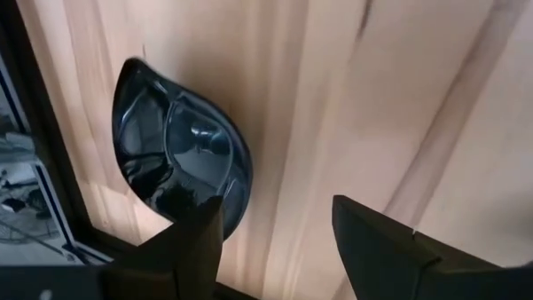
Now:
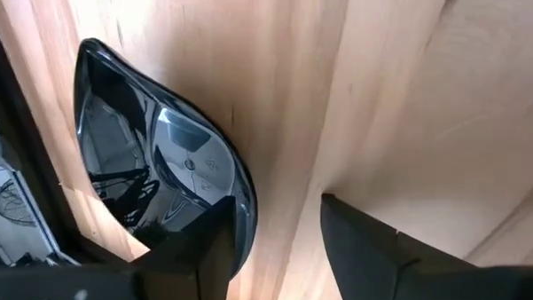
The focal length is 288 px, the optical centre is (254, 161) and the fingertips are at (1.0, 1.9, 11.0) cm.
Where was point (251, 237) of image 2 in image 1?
[246, 200]
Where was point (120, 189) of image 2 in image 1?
[153, 165]
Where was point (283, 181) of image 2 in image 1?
[267, 157]
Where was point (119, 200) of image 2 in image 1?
[151, 173]
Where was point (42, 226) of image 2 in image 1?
[59, 219]
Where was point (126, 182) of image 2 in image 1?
[159, 160]
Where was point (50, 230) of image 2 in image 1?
[67, 221]
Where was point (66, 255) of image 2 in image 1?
[80, 244]
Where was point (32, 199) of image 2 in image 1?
[53, 191]
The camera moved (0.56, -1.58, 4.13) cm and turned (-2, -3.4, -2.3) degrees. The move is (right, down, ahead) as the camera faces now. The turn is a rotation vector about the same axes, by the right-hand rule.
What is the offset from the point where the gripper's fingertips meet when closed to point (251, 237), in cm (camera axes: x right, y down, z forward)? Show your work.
Same point in image 1: (246, 200)
Lens distortion: small
Corrected for the turn = (246, 200) rotated by (2, 3.4, 2.3) degrees = (262, 190)
Disparity in y = 190 − 237 = -47 px
Pixels from centre = 190 − 161 = 29 px
Depth = (focal length × move down − pixels from centre × move ahead) / disparity = (288 × (-1.58) − 29 × 4.13) / (-47) = (-455.04 − 119.77) / (-47) = -574.81 / (-47) = 12.2 cm
Right of the camera = (x − centre x) × depth / focal length = (251 − 254) × 12.2 / 288 = -0.1 cm
Down from the camera = (y − centre y) × depth / focal length = (237 − 161) × 12.2 / 288 = 3.2 cm
Offset = (right, down, depth) − fingertips = (-0.1, 3.2, 12.2) − (1.0, 1.9, 11.0) = (-1.1, 1.3, 1.2) cm
Would the fingertips close on that exact spot? maybe
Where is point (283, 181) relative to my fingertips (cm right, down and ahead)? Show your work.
Same point in image 1: (267, 157)
Lens distortion: small
Corrected for the turn = (267, 157) rotated by (2, 3.4, 2.3) degrees = (285, 148)
Disparity in y = 148 − 181 = -33 px
Pixels from centre = 148 − 161 = -13 px
Depth = (focal length × move down − pixels from centre × move ahead) / disparity = (288 × (-1.58) − (-13) × 4.13) / (-33) = (-455.04 − (-53.69)) / (-33) = -401.35 / (-33) = 12.2 cm
Right of the camera = (x − centre x) × depth / focal length = (283 − 254) × 12.2 / 288 = 1.2 cm
Down from the camera = (y − centre y) × depth / focal length = (181 − 161) × 12.2 / 288 = 0.8 cm
Offset = (right, down, depth) − fingertips = (1.2, 0.8, 12.2) − (1.0, 1.9, 11.0) = (0.2, -1.1, 1.2) cm
Would the fingertips close on that exact spot? no
